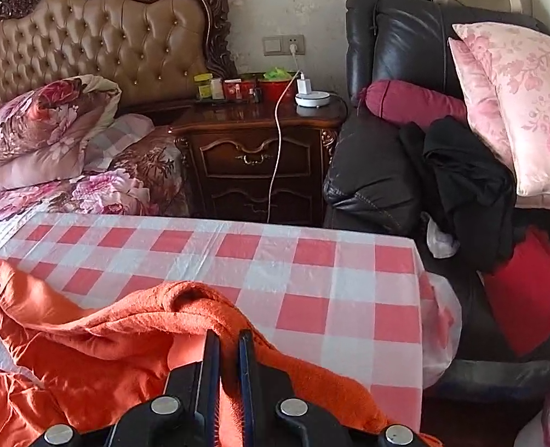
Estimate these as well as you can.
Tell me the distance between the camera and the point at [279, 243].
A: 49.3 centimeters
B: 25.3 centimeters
A

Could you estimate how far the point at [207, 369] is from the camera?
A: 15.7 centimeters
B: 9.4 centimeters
B

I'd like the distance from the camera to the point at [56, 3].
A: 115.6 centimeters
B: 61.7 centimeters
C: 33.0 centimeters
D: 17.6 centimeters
A

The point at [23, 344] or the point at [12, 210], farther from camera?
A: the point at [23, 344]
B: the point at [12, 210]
B

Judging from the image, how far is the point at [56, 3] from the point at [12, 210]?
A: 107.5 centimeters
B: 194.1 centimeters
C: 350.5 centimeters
A

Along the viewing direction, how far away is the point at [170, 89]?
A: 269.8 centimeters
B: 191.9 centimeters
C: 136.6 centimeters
C

